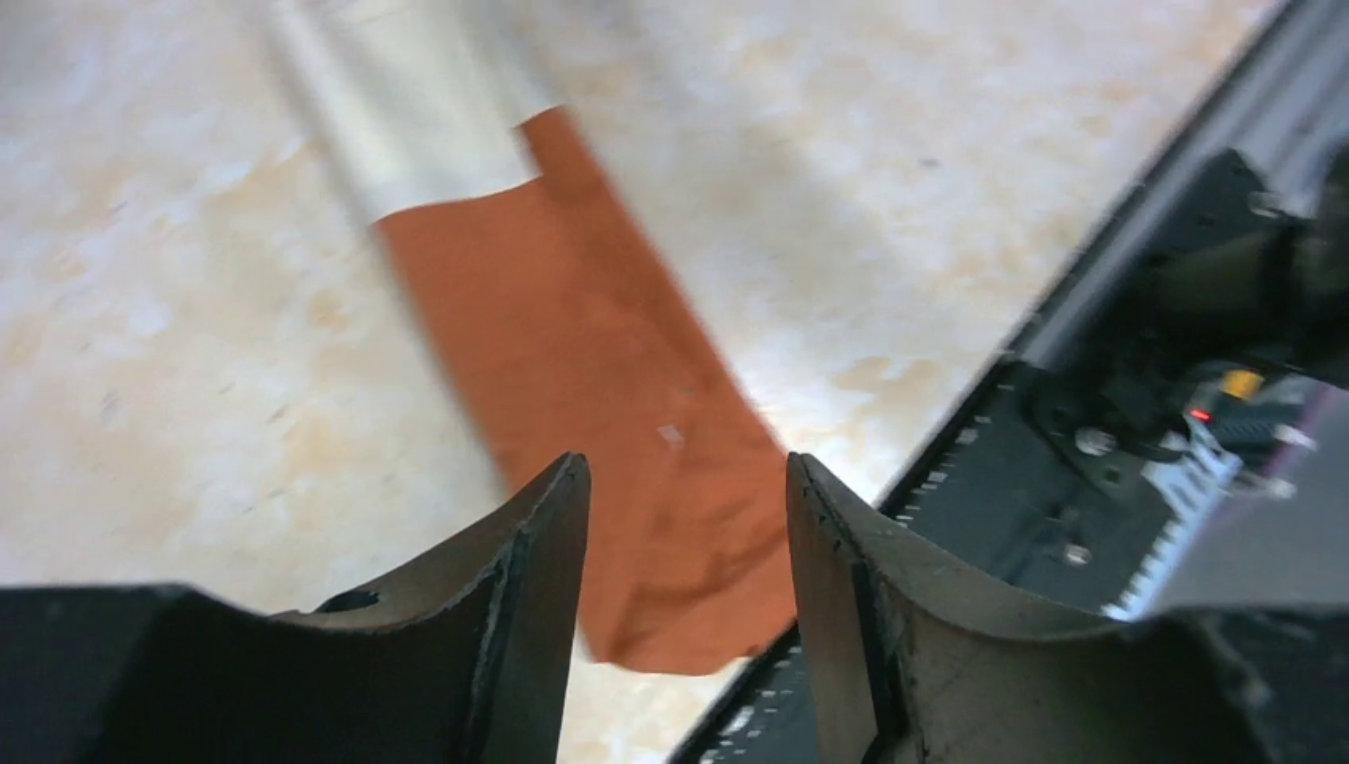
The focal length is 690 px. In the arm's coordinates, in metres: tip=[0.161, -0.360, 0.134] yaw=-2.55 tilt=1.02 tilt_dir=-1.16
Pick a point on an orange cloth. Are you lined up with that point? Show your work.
Orange cloth: at (578, 357)
Spot straight below the gripper: (598, 470)
Error right in the picture ~ -0.010 m
Error up in the picture ~ 0.041 m
Picture right, in the arm's axes = (cos(yaw), sin(yaw)) = (cos(-2.55), sin(-2.55)) = (-0.830, -0.558)
Picture up, in the arm's axes = (-sin(yaw), cos(yaw)) = (0.558, -0.830)
Move = error right * picture right + error up * picture up = -0.010 * (-0.830, -0.558) + 0.041 * (0.558, -0.830) = (0.031, -0.028) m
Goal = tip + move = (0.161, -0.360) + (0.031, -0.028) = (0.192, -0.388) m
Length of the move = sqrt(0.031**2 + (-0.028)**2) = 0.042 m
Lined up (within 0.02 m)? 0.042 >= 0.02, so no
